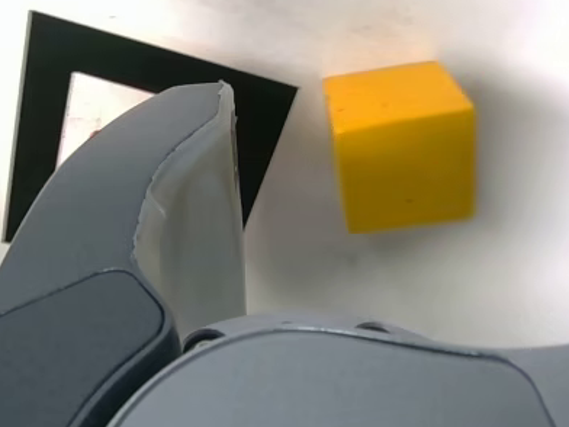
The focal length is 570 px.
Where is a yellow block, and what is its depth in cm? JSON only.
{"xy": [401, 119], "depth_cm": 16.4}
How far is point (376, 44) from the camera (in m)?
0.193
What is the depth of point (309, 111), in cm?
20.6
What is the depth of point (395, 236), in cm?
23.1
